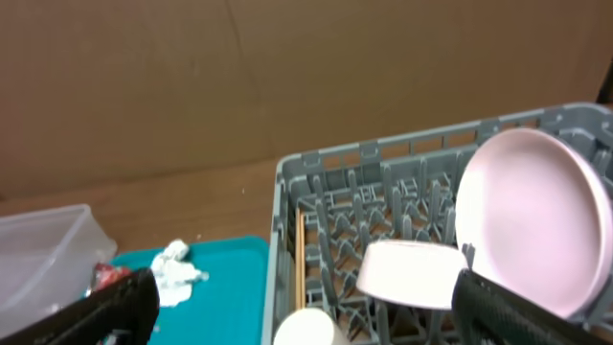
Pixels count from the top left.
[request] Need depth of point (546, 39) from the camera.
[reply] 53.7 cm
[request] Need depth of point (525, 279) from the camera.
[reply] 30.3 cm
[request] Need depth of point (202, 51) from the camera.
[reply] 56.9 cm
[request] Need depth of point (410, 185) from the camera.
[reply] 51.5 cm
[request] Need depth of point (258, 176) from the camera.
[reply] 66.3 cm
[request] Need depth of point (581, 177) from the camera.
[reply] 24.1 cm
